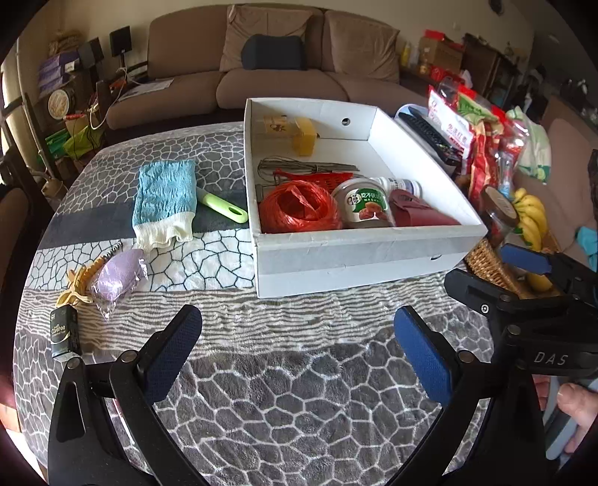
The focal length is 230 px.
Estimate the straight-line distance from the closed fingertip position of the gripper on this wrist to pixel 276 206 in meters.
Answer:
0.122

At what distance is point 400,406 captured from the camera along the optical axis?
19.3cm

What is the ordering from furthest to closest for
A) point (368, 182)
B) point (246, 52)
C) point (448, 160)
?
point (246, 52)
point (448, 160)
point (368, 182)

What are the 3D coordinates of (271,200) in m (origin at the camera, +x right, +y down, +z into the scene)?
(-0.027, -0.042, 0.236)

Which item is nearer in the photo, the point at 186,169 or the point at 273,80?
the point at 186,169

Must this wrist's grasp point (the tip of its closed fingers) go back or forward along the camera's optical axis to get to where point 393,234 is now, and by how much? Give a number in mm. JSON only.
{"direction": "forward", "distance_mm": 78}

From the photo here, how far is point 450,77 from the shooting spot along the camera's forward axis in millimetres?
1279

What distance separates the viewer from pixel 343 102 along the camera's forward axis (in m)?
0.451

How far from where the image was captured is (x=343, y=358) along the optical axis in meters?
0.230

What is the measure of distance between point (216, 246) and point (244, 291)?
0.260 feet

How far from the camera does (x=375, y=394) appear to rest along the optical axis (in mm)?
204

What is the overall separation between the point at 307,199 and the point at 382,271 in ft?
0.409

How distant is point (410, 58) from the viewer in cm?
130.8

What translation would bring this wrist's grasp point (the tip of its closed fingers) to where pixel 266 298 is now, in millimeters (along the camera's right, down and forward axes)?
(-36, 34, 138)

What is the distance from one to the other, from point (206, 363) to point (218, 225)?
197mm

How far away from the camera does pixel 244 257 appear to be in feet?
0.986

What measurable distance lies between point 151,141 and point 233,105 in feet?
1.798

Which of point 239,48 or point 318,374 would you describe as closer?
point 318,374

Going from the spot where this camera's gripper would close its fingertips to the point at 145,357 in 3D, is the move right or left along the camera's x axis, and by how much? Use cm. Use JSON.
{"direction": "left", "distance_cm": 5.5}

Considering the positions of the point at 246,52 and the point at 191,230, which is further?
the point at 246,52

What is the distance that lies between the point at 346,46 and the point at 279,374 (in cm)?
168.5

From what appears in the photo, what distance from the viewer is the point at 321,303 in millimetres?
271

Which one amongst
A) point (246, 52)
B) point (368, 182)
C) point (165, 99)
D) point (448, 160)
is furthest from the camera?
point (246, 52)

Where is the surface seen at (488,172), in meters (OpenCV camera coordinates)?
(0.379, -0.137, 0.326)

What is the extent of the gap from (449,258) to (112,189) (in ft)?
2.065

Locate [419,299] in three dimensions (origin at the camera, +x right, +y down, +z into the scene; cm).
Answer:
(17.0, 8.1, 28.1)

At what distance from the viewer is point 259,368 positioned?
21.6cm
